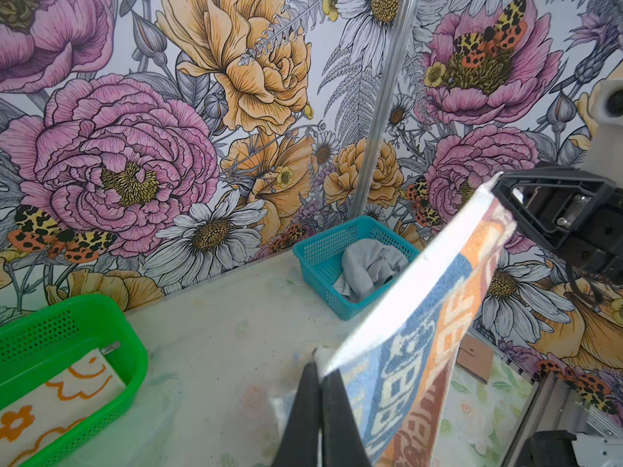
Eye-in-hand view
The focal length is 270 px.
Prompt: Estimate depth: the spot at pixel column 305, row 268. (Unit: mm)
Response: 744 mm

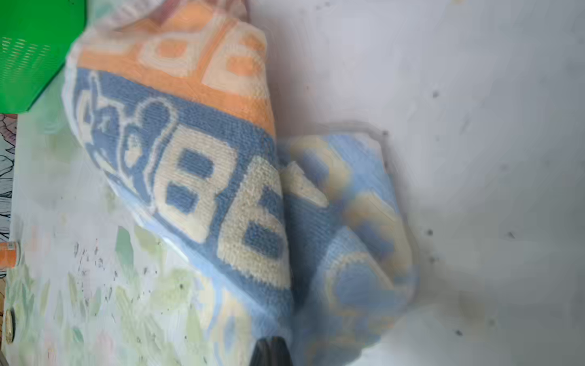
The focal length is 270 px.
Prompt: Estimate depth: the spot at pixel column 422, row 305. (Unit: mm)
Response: 112 mm

